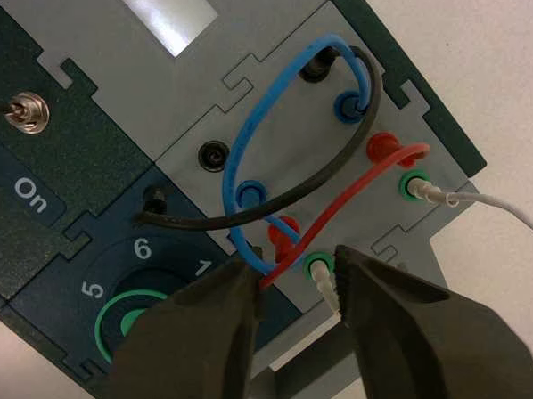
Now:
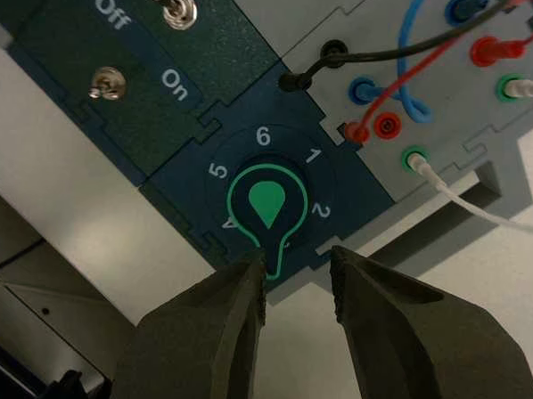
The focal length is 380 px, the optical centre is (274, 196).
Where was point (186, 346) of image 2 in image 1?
on the gripper
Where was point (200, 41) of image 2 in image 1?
[57, 145]
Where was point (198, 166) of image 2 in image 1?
[68, 286]
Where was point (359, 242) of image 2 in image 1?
[268, 359]
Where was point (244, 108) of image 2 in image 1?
[117, 218]
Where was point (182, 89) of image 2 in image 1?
[40, 200]
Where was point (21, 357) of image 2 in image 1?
out of view
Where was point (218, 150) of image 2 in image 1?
[91, 266]
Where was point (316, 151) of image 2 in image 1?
[206, 263]
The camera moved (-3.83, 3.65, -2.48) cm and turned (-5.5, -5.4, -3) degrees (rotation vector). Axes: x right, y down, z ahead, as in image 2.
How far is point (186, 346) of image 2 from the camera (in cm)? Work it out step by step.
Same point in image 1: it moves with the camera, so can't triangulate
Depth ≈ 7.1 cm
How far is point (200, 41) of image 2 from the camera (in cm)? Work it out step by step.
Same point in image 1: (57, 145)
Lens distortion: small
With the camera's turn undone = (57, 145) rotated by (5.5, 5.4, 3) degrees = (102, 100)
Disparity in x = 102 - 200 = -98 px
Pixels from centre = 102 - 274 = -172 px
Depth = (focal length · move right - pixels from centre · move ahead) / disparity = (380 · (-3.83) - (-172) · (-2.48)) / (-98) = (-1455.4 - 426.56) / (-98) = -1881.96 / (-98) = 19.2 cm
